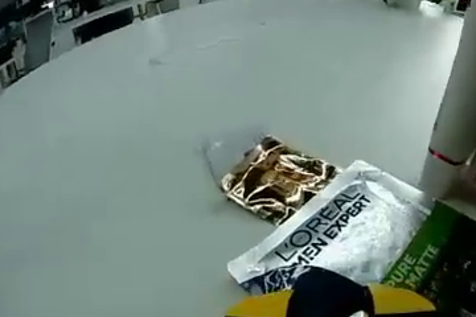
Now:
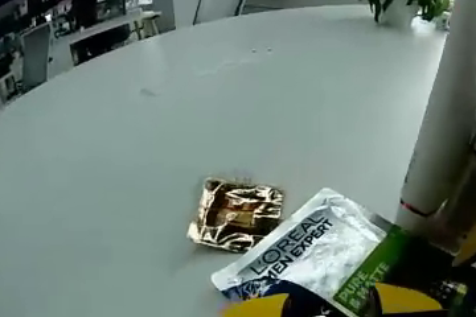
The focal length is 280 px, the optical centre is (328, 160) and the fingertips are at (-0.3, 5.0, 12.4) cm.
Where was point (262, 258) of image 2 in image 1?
[289, 241]
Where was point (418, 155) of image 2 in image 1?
[447, 104]
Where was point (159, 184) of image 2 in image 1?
[169, 149]
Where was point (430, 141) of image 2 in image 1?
[459, 89]
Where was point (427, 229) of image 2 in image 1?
[459, 182]
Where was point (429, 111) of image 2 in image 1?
[457, 61]
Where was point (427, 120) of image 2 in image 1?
[457, 69]
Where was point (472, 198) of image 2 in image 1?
out of view
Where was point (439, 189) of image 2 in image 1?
[470, 135]
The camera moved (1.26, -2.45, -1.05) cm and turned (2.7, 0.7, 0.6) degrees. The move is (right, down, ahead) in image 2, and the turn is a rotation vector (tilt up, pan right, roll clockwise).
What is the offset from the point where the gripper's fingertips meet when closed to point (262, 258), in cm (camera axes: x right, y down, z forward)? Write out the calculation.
Same point in image 1: (289, 241)
Lens distortion: too large to triangulate
Estimated depth ≈ 17.2 cm
Right of the camera ≈ -4.3 cm
Down from the camera ≈ 6.4 cm
From the fingertips = (right, down, depth) - fingertips = (-4.3, 6.4, 17.2) - (-0.3, 5.0, 12.4) = (-4.0, 1.4, 4.8) cm
Between the fingers? no
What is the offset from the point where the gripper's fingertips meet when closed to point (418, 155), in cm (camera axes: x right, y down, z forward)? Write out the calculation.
Same point in image 1: (447, 104)
Lens distortion: too large to triangulate
Estimated depth ≈ 15.3 cm
Right of the camera ≈ 5.1 cm
Down from the camera ≈ -0.3 cm
From the fingertips = (right, down, depth) - fingertips = (5.1, -0.3, 15.3) - (-0.3, 5.0, 12.4) = (5.4, -5.3, 2.9) cm
Between the fingers? no
